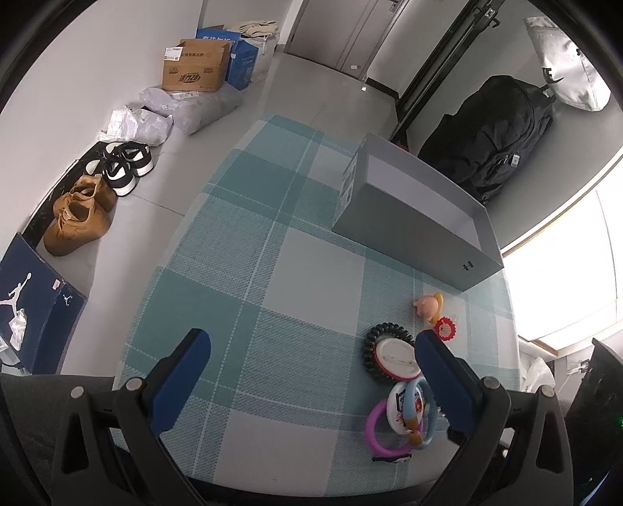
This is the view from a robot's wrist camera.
The additional distance from the camera to point x=358, y=418, beyond point x=203, y=434, is 1.4 inches.
Of the two, the black backpack @ x=494, y=132 and the checked tablecloth @ x=272, y=273, the farther is the black backpack.
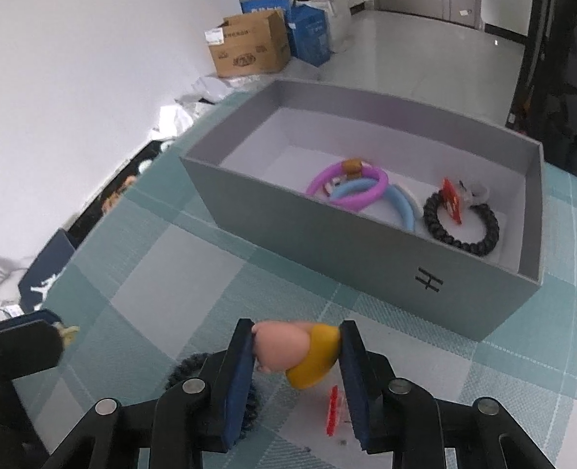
The additional distance from the camera to the grey box @ x=339, y=248, beyond the small pink-and-yellow charm @ x=295, y=353, is 1.2 inches.
Of the two, point x=505, y=252 and the checked teal cloth @ x=174, y=264, the farther is the checked teal cloth @ x=174, y=264.
